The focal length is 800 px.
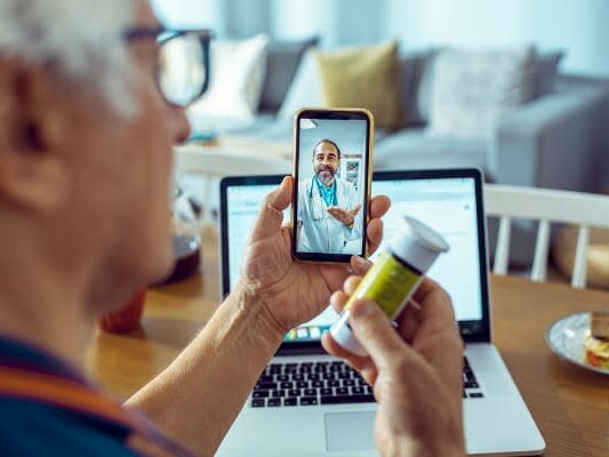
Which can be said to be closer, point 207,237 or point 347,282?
point 347,282

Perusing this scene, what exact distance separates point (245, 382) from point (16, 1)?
0.58m

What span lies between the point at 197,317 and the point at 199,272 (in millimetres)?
185

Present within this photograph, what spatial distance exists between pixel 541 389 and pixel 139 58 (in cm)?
76

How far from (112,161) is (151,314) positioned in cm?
83

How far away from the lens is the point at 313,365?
43.9 inches

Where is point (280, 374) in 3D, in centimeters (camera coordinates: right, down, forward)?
(-3, 20, 110)

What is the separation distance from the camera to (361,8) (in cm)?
421

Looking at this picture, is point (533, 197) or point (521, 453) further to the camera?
point (533, 197)

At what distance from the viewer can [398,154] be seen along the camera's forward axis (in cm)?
324

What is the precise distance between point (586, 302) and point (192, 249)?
0.68 metres

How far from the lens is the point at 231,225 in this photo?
1.21 meters

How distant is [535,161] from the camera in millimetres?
2844

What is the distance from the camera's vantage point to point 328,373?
1.09 m

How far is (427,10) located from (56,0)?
3.82 meters

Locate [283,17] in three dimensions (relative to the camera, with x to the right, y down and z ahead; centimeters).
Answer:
(-11, -117, 445)

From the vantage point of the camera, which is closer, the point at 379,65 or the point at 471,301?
the point at 471,301

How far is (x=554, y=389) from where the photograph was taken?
1.05 meters

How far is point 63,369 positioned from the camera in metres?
0.47

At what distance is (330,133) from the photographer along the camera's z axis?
0.95m

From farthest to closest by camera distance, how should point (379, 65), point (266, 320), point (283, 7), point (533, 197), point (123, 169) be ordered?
point (283, 7), point (379, 65), point (533, 197), point (266, 320), point (123, 169)

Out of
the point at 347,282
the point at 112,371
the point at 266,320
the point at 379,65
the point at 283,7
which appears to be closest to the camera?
the point at 347,282

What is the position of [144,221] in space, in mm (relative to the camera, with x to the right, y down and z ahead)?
(-106, -5, 534)
